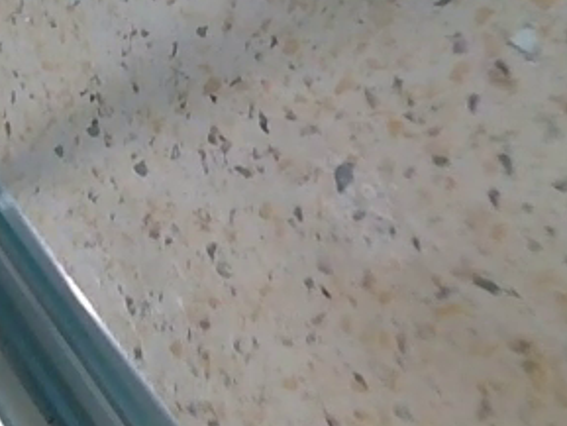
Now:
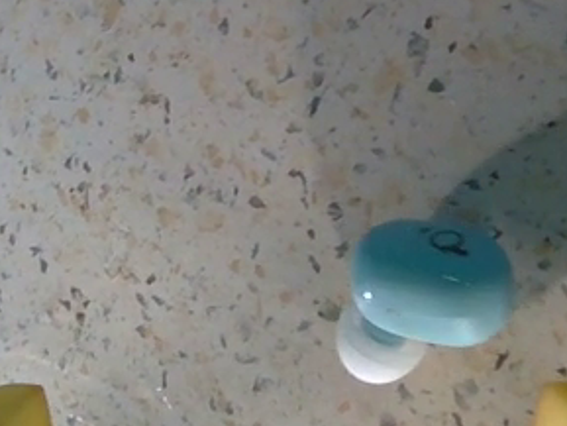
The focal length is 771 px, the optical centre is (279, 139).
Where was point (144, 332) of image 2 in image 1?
out of view
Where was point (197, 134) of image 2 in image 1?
out of view
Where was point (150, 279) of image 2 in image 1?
out of view
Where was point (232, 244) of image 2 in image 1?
out of view
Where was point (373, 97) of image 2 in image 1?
out of view
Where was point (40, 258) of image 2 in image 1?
out of view
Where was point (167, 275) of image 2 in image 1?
out of view
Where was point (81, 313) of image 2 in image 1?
out of view
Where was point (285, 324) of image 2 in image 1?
out of view
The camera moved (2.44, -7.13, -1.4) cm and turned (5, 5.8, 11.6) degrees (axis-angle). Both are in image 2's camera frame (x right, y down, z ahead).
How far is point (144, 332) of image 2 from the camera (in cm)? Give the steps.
Same point in image 1: out of view, so can't triangulate
Depth ≈ 13.6 cm
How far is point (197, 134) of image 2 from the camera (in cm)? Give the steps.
Same point in image 1: out of view, so can't triangulate
Depth ≈ 12.8 cm
